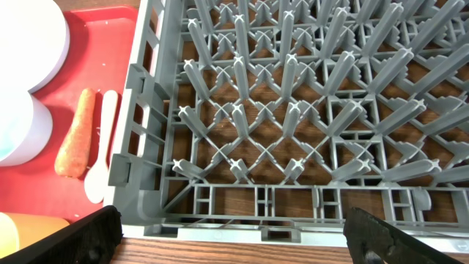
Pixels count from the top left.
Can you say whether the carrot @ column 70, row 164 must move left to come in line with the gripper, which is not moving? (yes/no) no
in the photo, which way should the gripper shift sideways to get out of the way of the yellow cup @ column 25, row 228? right
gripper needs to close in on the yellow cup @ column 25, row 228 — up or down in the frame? down
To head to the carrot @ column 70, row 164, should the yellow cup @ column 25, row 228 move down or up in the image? up
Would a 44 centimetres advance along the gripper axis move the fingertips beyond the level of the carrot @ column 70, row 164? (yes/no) yes
